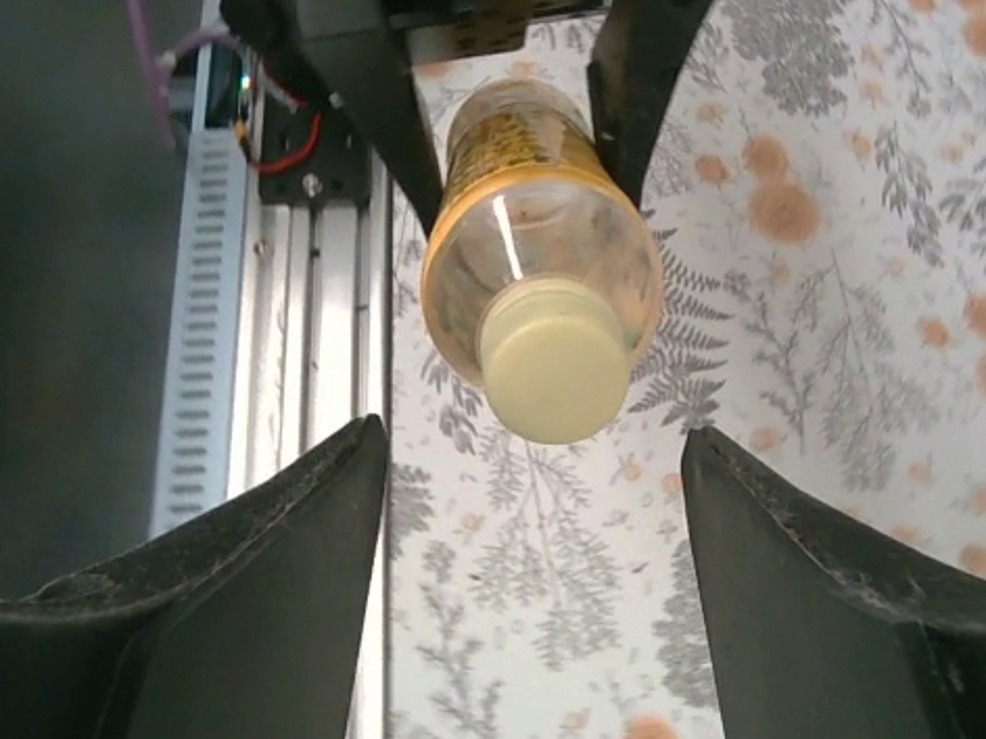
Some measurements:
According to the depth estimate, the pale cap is 0.16 m from the camera.
